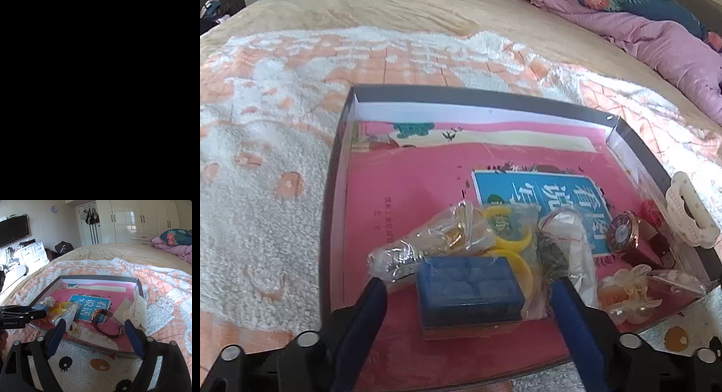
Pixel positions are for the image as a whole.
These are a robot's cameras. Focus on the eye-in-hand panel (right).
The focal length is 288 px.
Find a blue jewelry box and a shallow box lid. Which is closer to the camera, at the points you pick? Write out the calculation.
Blue jewelry box: at (469, 290), depth ~ 11.6 cm
Shallow box lid: at (338, 176), depth ~ 16.8 cm
Depths: 11.6 < 16.8
Closer: blue jewelry box
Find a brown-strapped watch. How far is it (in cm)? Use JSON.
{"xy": [627, 239], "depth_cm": 19.2}
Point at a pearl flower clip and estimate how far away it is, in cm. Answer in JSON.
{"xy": [632, 288], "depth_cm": 15.9}
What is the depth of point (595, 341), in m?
0.074
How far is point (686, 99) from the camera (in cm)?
77.2
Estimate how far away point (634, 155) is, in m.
0.290
